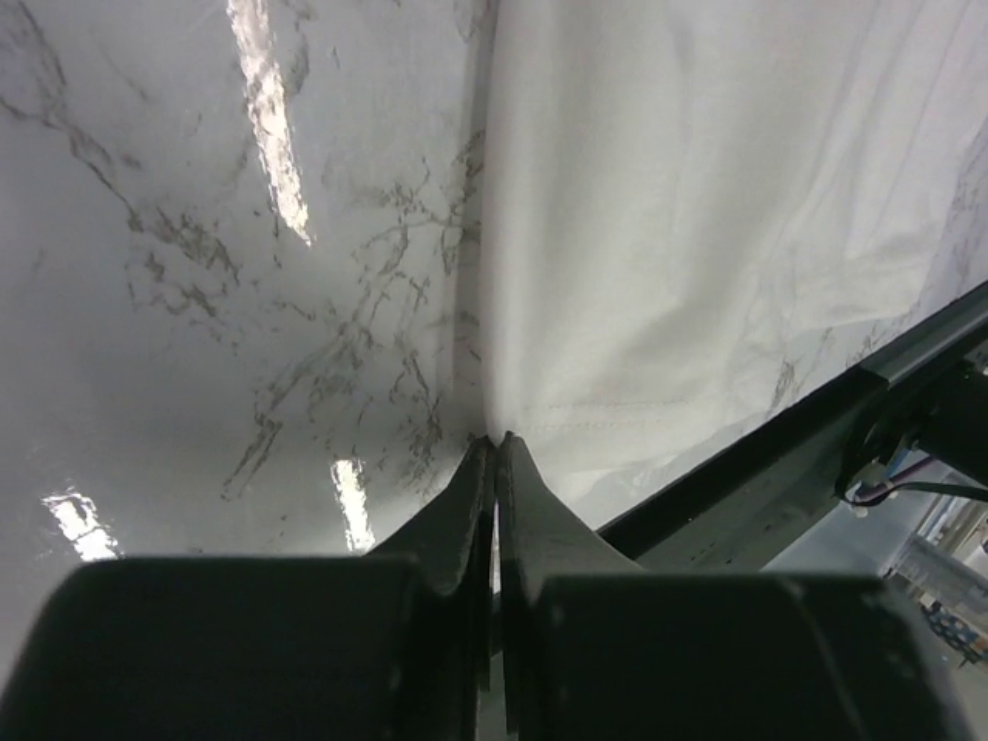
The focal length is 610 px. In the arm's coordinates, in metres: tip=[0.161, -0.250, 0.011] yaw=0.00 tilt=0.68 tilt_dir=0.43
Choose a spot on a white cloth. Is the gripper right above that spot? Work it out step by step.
White cloth: at (721, 176)
Where the gripper would land: (485, 438)
Error right in the picture ≈ 0.071 m
Error up in the picture ≈ 0.054 m
Picture right, in the arm's axes = (cos(yaw), sin(yaw)) = (cos(0.00), sin(0.00)) = (1.000, 0.000)
Picture up, in the arm's axes = (-sin(yaw), cos(yaw)) = (0.000, 1.000)
Move = error right × picture right + error up × picture up = 0.071 × (1.000, 0.000) + 0.054 × (0.000, 1.000) = (0.071, 0.054) m
Goal = tip + move = (0.161, -0.250) + (0.071, 0.054) = (0.232, -0.196) m
Length of the move = √(0.071² + 0.054²) = 0.089 m
Lined up (within 0.02 m)? 0.089 ≥ 0.02, so no
